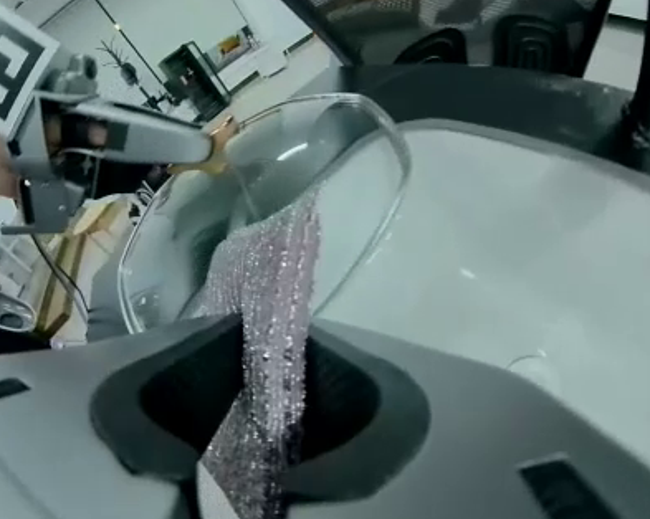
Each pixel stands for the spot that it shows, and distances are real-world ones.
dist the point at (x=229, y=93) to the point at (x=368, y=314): 154 inches
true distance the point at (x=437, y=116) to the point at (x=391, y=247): 5 inches
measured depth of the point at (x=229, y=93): 114 inches
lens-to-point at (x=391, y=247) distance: 6 inches
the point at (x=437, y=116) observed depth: 7 inches
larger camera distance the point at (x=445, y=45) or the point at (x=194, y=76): the point at (x=194, y=76)
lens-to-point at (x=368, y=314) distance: 6 inches
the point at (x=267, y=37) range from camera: 112 inches
